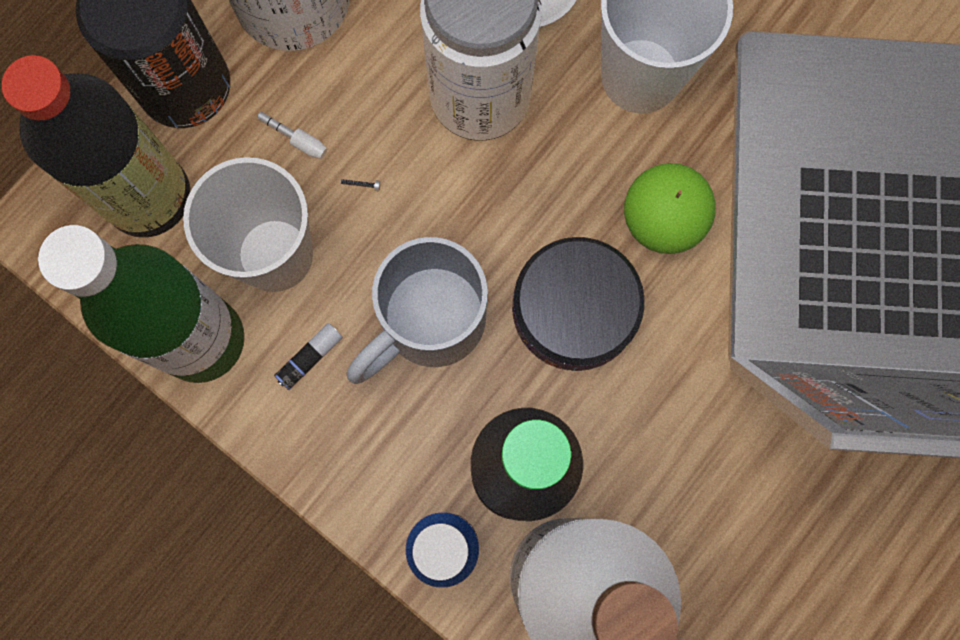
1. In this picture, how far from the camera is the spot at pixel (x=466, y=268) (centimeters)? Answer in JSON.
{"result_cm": 68.1}
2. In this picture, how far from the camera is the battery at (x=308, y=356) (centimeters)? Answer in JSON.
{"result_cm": 70.0}
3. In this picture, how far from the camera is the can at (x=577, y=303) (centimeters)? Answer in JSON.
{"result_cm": 68.6}
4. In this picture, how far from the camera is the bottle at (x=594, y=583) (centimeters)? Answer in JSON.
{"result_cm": 44.5}
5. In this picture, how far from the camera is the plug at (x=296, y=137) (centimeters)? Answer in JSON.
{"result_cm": 72.9}
